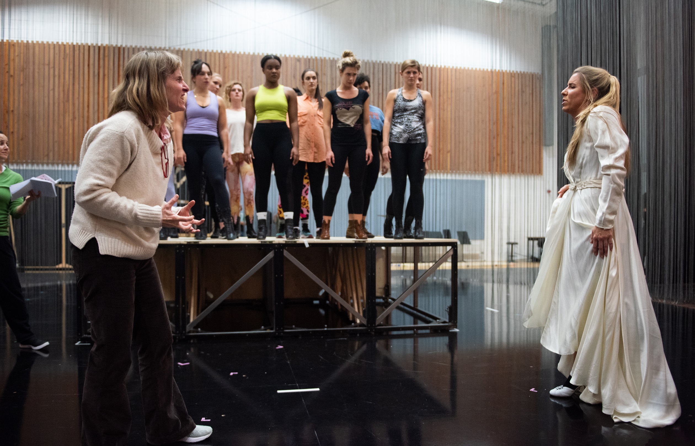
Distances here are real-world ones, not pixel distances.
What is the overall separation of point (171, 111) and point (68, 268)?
734 centimetres

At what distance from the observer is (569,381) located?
101 inches

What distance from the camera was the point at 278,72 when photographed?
407cm

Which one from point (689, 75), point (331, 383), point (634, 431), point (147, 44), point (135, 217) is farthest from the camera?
point (147, 44)

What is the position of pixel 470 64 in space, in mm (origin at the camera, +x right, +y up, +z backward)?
(1765, 2281, -7242)

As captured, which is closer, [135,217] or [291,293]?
[135,217]

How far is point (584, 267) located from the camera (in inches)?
93.7

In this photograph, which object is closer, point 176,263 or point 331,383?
point 331,383

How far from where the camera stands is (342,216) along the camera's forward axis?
7.72 meters

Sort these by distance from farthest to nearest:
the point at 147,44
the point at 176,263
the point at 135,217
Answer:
the point at 147,44 > the point at 176,263 > the point at 135,217

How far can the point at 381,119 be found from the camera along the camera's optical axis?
5133 millimetres

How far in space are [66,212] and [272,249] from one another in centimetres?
567

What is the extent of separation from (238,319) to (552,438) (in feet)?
10.3

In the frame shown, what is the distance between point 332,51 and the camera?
7.62 metres

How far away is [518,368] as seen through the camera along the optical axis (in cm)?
311

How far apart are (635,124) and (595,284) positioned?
4.21 meters

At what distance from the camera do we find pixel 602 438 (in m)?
2.07

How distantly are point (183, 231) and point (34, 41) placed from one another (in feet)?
13.9

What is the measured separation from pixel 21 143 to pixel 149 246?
24.3 feet

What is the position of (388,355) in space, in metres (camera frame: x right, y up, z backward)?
(0.28, -0.90, -3.41)

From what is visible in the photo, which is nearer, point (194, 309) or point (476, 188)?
point (194, 309)

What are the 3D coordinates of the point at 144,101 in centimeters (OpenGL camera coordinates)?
(-65, 39, -162)

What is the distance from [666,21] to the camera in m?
5.32
